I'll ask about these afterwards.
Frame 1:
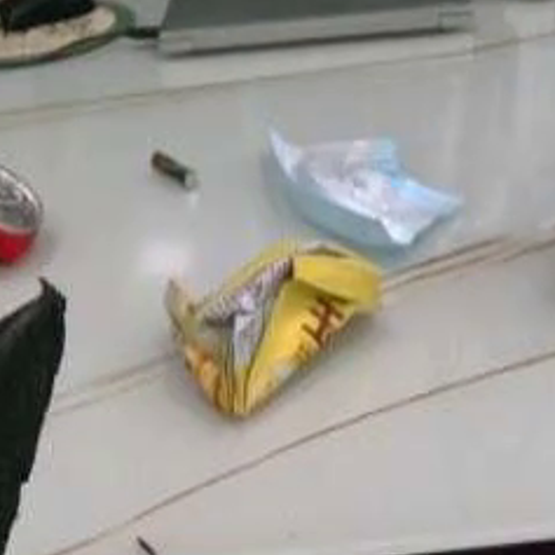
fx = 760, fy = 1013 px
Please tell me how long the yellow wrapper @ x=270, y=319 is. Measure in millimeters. I make the yellow wrapper @ x=270, y=319 about 96 mm.
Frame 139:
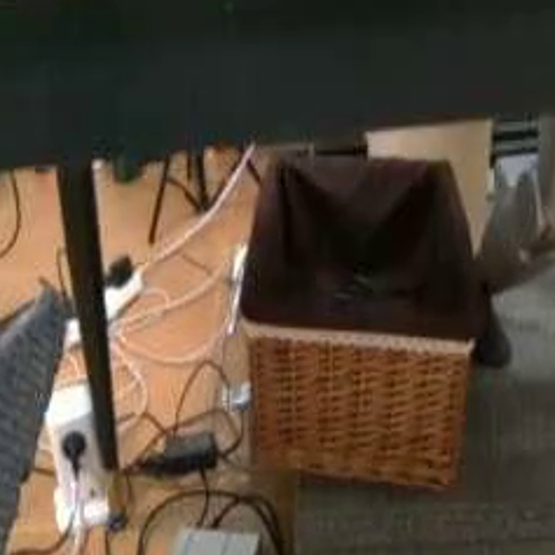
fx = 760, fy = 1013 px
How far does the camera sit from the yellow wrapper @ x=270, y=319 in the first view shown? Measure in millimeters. 335 mm from the camera.
